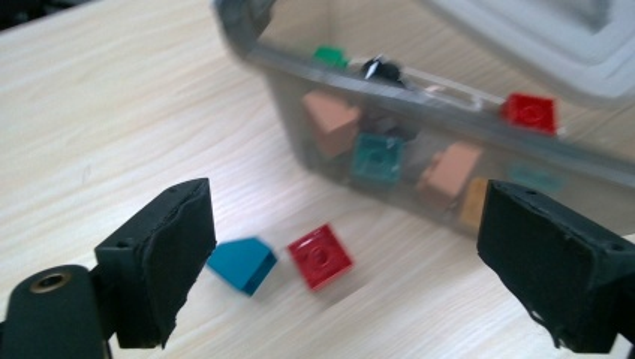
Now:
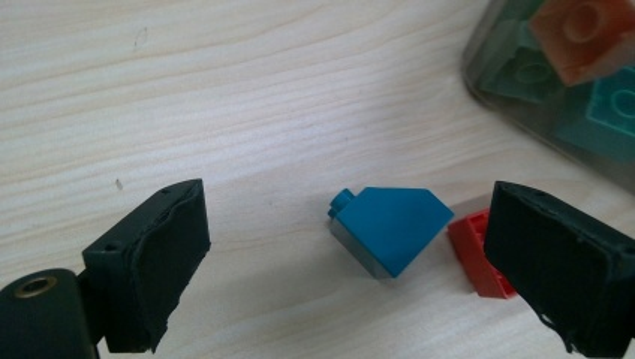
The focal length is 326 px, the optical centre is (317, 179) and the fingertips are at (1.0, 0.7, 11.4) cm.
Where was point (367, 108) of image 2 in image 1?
[237, 188]
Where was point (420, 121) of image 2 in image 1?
[271, 189]
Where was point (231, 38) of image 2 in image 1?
[146, 160]
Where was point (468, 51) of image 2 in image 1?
[292, 138]
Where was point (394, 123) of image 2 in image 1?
[255, 194]
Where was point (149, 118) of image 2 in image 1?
[96, 226]
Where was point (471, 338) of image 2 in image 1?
[310, 324]
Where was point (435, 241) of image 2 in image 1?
[285, 265]
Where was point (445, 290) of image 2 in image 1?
[294, 296]
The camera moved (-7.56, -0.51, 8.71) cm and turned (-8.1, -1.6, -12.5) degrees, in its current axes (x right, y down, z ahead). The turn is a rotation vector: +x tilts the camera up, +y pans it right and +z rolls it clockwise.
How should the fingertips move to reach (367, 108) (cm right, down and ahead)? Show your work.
Match in image 1: (237, 188)
Lens distortion: small
With the camera's turn undone = (237, 188) rotated by (8.1, 1.6, 12.5) degrees = (251, 126)
Parallax in x = 251 - 367 = -116 px
Pixels from centre = 251 - 317 = -66 px
Depth = (focal length * move right - pixels from centre * move ahead) / parallax = (326 * (-7.56) - (-66) * 8.71) / (-116) = (-2464.56 - (-574.86)) / (-116) = -1889.7 / (-116) = 16.3 cm
Right of the camera = (x - centre x) * depth / focal length = (367 - 317) * 16.3 / 326 = 2.5 cm
Down from the camera = (y - centre y) * depth / focal length = (108 - 179) * 16.3 / 326 = -3.5 cm
Offset = (right, down, depth) - fingertips = (2.5, -3.5, 16.3) - (1.0, 0.7, 11.4) = (1.5, -4.2, 4.9) cm
Would closing now pinch that exact spot? no
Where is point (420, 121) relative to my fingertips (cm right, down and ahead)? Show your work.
Match in image 1: (271, 189)
Lens distortion: small
With the camera's turn undone = (271, 189) rotated by (8.1, 1.6, 12.5) degrees = (284, 134)
Parallax in x = 284 - 420 = -136 px
Pixels from centre = 284 - 317 = -33 px
Depth = (focal length * move right - pixels from centre * move ahead) / parallax = (326 * (-7.56) - (-33) * 8.71) / (-136) = (-2464.56 - (-287.43)) / (-136) = -2177.13 / (-136) = 16.0 cm
Right of the camera = (x - centre x) * depth / focal length = (420 - 317) * 16.0 / 326 = 5.1 cm
Down from the camera = (y - centre y) * depth / focal length = (121 - 179) * 16.0 / 326 = -2.8 cm
Offset = (right, down, depth) - fingertips = (5.1, -2.8, 16.0) - (1.0, 0.7, 11.4) = (4.1, -3.5, 4.6) cm
Would closing now pinch that exact spot? no
